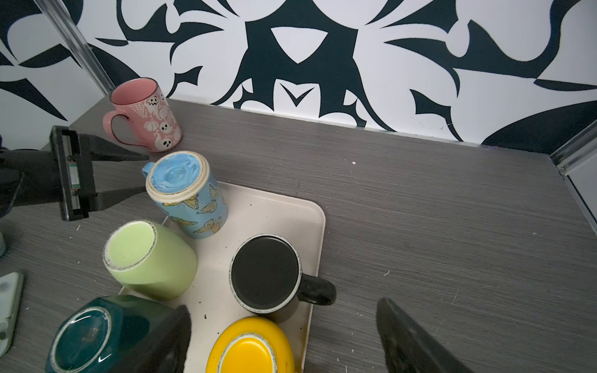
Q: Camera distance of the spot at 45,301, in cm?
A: 31
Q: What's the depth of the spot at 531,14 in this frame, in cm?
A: 33
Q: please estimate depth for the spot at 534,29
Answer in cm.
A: 34
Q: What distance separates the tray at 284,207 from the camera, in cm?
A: 38
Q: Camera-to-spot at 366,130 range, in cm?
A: 50
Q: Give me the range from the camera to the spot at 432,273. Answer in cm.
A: 31
